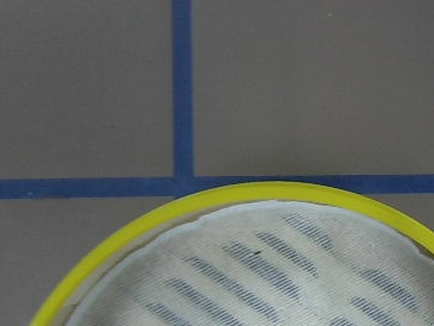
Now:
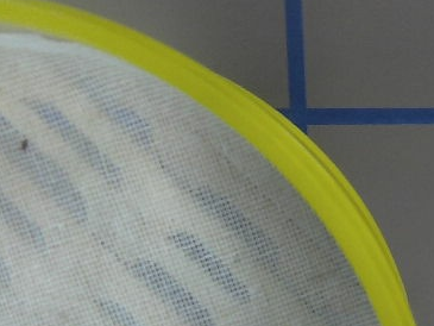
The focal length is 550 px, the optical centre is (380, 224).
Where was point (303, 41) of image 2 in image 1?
[191, 97]
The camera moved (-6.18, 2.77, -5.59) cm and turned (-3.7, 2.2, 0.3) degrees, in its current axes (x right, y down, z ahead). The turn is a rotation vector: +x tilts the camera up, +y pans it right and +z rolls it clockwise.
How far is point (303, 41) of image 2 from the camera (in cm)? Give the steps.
Same point in image 1: (191, 97)
Lens distortion: small
With the camera's turn undone = (191, 97) rotated by (3.7, -2.2, -0.3) degrees = (163, 58)
Shift in x = 163 - 303 = -140 px
Pixels from centre = 163 - 380 = -217 px
Depth = (focal length * move right - pixels from centre * move ahead) / shift = (550 * (-6.18) - (-217) * (-5.59)) / (-140) = (-3399 - 1213.03) / (-140) = -4612.03 / (-140) = 32.9 cm
